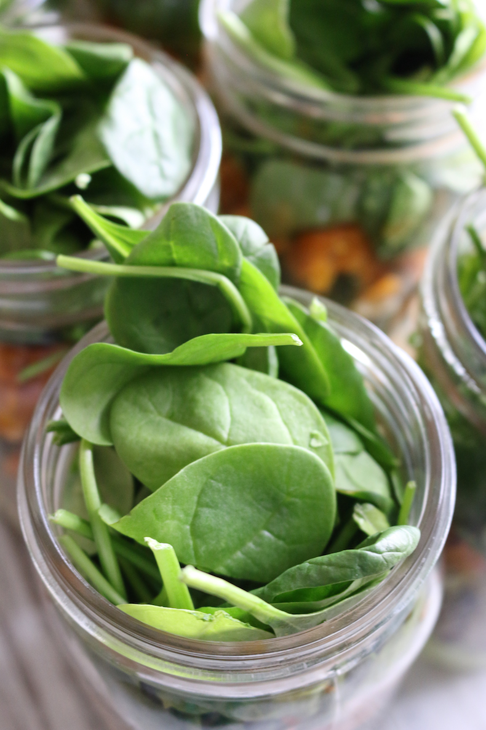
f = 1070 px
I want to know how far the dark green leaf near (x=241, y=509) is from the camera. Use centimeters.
I'd say 20.6 cm.

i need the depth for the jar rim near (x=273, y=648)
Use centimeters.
Approximately 19.9 cm.

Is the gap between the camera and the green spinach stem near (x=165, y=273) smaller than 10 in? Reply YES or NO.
YES

